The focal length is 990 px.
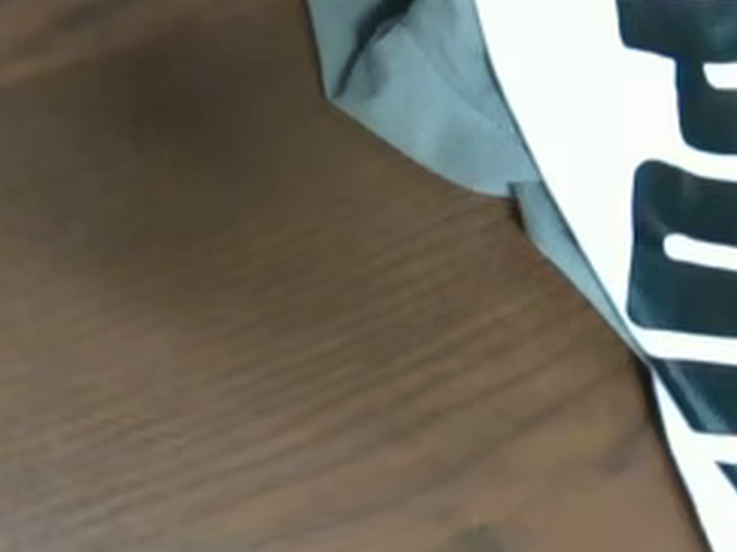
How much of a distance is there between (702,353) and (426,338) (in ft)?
0.255

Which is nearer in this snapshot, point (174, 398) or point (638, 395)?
point (174, 398)

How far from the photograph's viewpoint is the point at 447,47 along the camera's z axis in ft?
0.984

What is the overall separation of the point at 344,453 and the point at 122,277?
0.285 feet

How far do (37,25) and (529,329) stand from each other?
0.603 ft

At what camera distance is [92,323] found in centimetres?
29.3

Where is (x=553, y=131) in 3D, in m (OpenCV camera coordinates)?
(0.051, -0.040, 0.303)

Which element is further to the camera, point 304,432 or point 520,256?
point 520,256

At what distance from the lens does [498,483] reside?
311 millimetres

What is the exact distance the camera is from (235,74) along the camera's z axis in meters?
0.322

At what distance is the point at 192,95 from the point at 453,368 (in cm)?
11.9

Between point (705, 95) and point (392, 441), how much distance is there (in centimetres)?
14.0

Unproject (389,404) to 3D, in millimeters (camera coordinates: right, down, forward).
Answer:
(6, 40, 309)

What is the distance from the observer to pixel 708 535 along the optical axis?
0.322 metres

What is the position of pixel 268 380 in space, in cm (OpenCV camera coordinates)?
(-3.1, 3.2, 30.2)

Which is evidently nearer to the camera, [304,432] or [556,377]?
[304,432]

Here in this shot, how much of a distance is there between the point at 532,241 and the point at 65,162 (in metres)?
0.150

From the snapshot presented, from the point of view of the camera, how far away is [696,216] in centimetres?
31.4

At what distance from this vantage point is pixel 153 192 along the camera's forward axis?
307mm

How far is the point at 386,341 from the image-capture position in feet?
1.029

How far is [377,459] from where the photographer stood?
0.304 m
